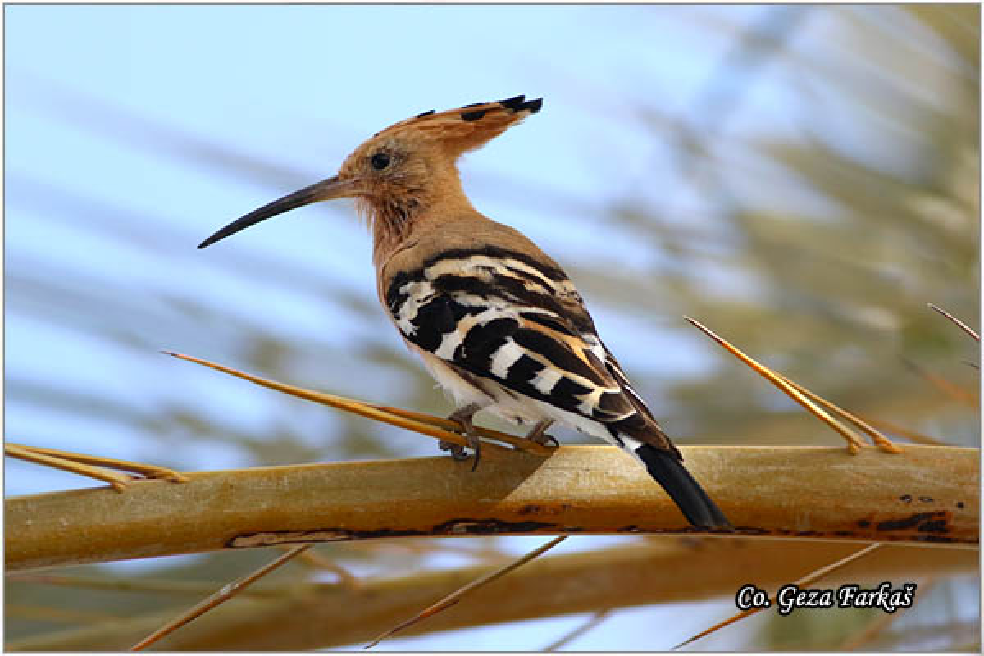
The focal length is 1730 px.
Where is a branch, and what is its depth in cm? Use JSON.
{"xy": [504, 499], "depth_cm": 69.2}
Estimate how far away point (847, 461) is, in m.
0.686
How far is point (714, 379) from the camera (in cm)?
86.5
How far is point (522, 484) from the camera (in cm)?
70.1
